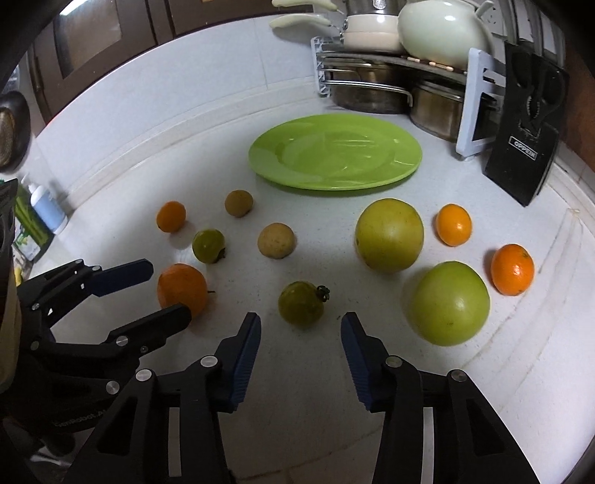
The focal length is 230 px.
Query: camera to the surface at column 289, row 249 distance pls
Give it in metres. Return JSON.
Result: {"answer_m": 0.171}
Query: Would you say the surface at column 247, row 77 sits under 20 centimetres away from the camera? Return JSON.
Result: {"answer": false}
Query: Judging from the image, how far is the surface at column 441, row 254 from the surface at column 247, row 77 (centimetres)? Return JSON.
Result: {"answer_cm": 52.1}
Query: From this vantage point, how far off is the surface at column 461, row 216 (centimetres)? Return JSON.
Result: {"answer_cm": 14.8}
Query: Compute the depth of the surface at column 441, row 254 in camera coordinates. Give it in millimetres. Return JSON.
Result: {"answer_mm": 162}
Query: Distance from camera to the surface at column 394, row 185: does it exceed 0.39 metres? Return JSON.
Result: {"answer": false}
